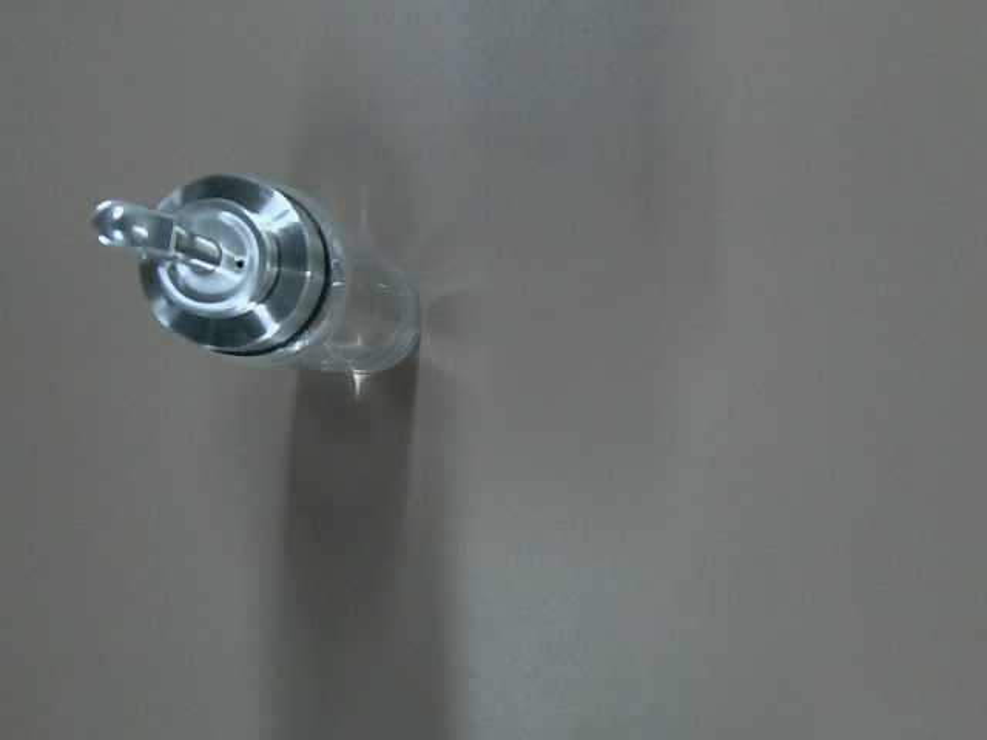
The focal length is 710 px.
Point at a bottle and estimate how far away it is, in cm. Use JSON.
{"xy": [252, 270], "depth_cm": 19.9}
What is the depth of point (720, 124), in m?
0.362
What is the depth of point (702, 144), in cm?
36.2
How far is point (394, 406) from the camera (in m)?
0.369
